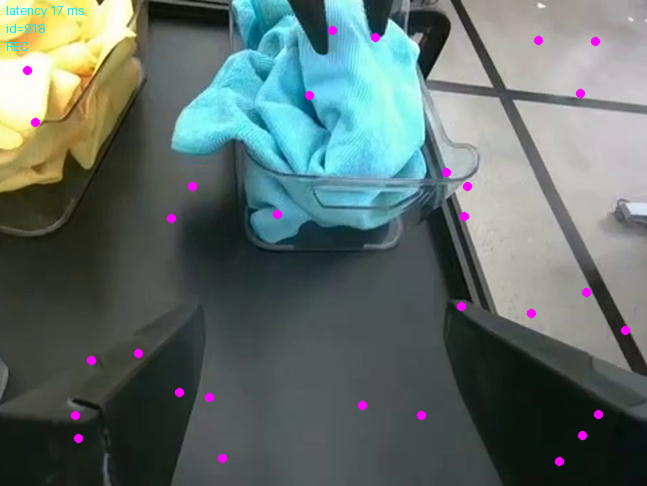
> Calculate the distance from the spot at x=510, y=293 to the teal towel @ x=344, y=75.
Between the spot at x=510, y=293 and the teal towel @ x=344, y=75, the distance is 1331 millimetres.
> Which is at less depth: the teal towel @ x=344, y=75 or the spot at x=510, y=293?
The teal towel @ x=344, y=75 and the spot at x=510, y=293 differ in depth, and the closer of them is the teal towel @ x=344, y=75.
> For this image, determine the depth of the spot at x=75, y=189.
Measured from the camera, the spot at x=75, y=189 is 338 millimetres away.
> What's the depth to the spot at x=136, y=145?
Relative to the camera, the spot at x=136, y=145 sits at a depth of 384 millimetres.
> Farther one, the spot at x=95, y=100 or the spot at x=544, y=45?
Of the spot at x=95, y=100 and the spot at x=544, y=45, the one sitting further away is the spot at x=544, y=45.
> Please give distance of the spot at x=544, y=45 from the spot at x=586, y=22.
The real-world distance between the spot at x=544, y=45 and the spot at x=586, y=22 is approximately 501 millimetres.
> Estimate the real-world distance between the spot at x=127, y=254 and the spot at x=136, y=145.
The distance of the spot at x=127, y=254 from the spot at x=136, y=145 is about 115 millimetres.
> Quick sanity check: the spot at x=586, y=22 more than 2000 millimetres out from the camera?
yes
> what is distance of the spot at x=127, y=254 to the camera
From the viewpoint of this photo, the spot at x=127, y=254 is 327 millimetres away.
